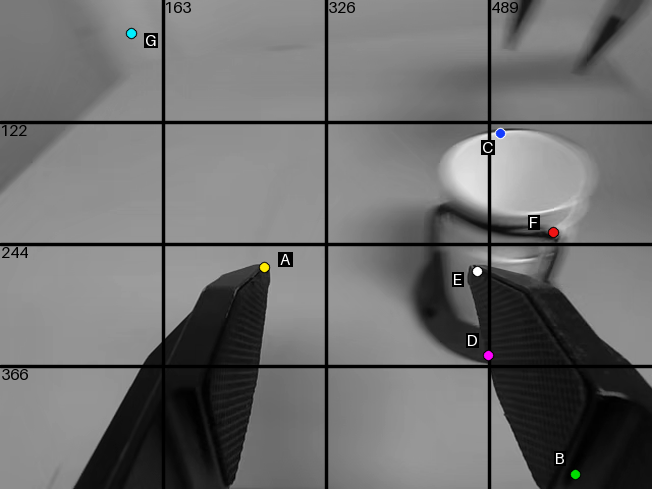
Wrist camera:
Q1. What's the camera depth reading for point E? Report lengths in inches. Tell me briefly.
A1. 4 inches or so.

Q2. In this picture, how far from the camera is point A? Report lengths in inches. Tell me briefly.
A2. Around 4 inches.

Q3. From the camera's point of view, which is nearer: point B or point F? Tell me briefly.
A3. It looks like point B is nearer.

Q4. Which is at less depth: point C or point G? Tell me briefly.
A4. It looks like point C is nearer.

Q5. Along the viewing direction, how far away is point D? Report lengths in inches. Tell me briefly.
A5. Estimated at 4 inches.

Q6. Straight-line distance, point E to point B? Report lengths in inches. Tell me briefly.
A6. Estimated: 2 inches.

